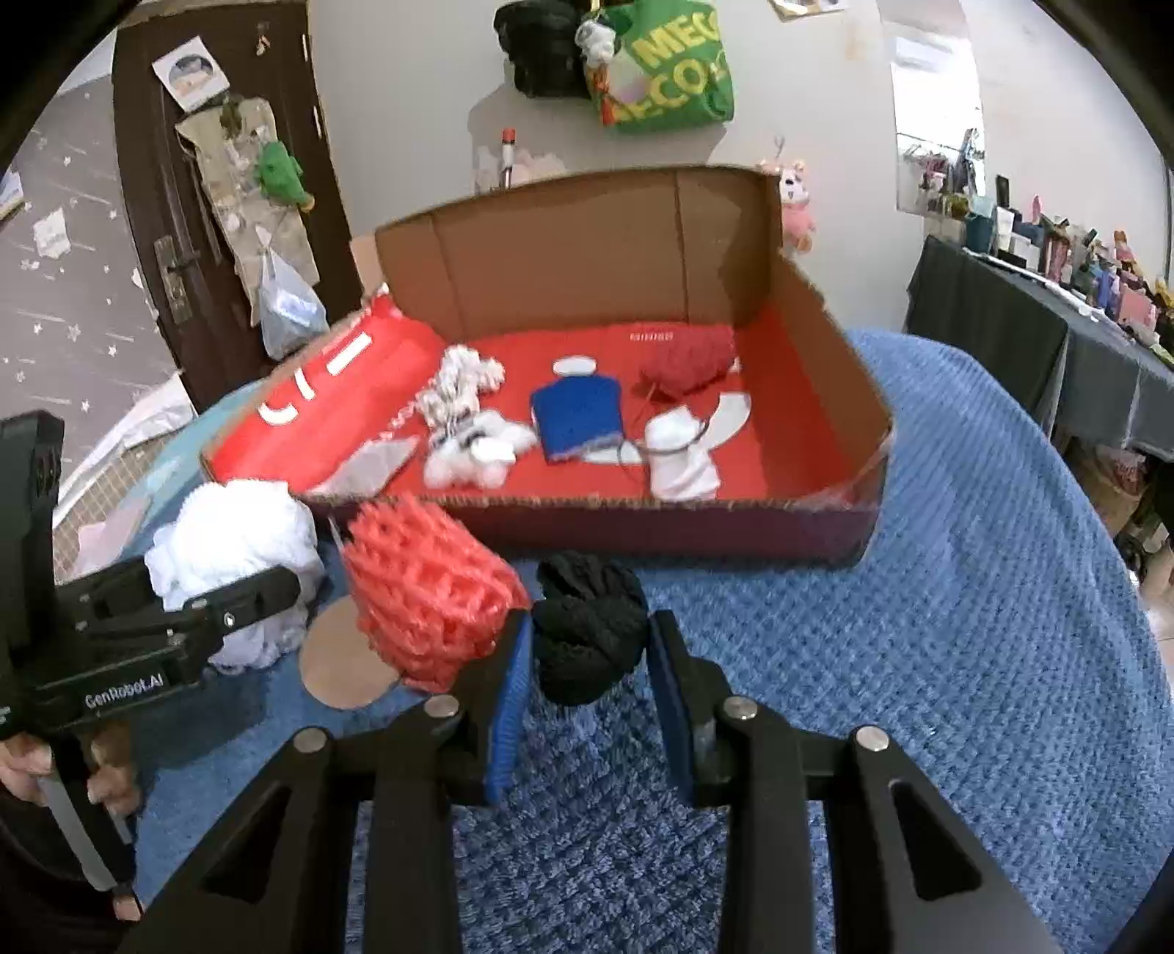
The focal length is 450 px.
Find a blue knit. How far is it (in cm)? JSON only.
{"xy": [580, 419], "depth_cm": 24.3}
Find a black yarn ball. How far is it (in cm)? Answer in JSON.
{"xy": [588, 632], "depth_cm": 11.0}
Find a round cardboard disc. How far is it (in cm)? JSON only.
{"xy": [338, 661], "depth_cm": 15.4}
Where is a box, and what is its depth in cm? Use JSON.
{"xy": [588, 250], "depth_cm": 32.5}
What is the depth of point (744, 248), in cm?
29.5
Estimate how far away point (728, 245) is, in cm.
29.6
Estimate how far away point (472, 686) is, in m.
0.08
